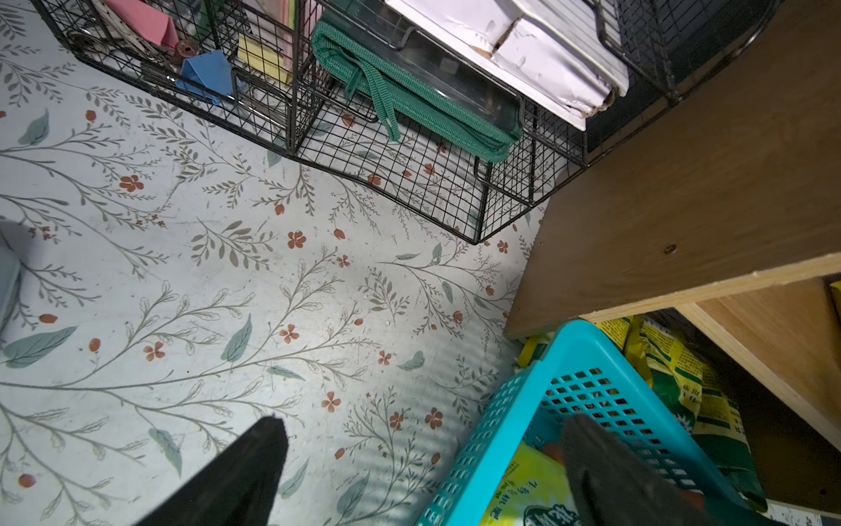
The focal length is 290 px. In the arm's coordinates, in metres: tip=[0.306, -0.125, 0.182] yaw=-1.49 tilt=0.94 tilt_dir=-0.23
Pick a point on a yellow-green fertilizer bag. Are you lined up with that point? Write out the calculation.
Yellow-green fertilizer bag: at (532, 497)
Where the gripper would land if lowered vertically: (338, 411)
Gap right in the picture: about 0.120 m
Gap up in the picture: about -0.049 m
Picture right, in the arm's axes = (cos(yaw), sin(yaw)) = (cos(-1.49), sin(-1.49)) = (0.081, -0.997)
Picture up, in the arm's axes = (-sin(yaw), cos(yaw)) = (0.997, 0.081)
Move = gap right * picture right + gap up * picture up = 0.120 * (0.081, -0.997) + (-0.049) * (0.997, 0.081) = (-0.039, -0.124) m
Target = tip + move = (0.306, -0.125) + (-0.039, -0.124) = (0.267, -0.249) m
Length of the move = sqrt((-0.039)^2 + (-0.124)^2) = 0.130 m
Lined up (within 0.02 m)? 0.130 >= 0.02, so no
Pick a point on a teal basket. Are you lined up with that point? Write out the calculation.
Teal basket: at (582, 378)
Where the gripper would land if lowered vertically: (338, 411)
Gap right in the picture: about 0.191 m
Gap up in the picture: about 0.023 m
Picture right, in the arm's axes = (cos(yaw), sin(yaw)) = (cos(-1.49), sin(-1.49)) = (0.081, -0.997)
Picture up, in the arm's axes = (-sin(yaw), cos(yaw)) = (0.997, 0.081)
Move = gap right * picture right + gap up * picture up = 0.191 * (0.081, -0.997) + 0.023 * (0.997, 0.081) = (0.038, -0.189) m
Target = tip + move = (0.306, -0.125) + (0.038, -0.189) = (0.344, -0.314) m
Length of the move = sqrt(0.038^2 + (-0.189)^2) = 0.193 m
Lined up (within 0.02 m)? 0.193 >= 0.02, so no
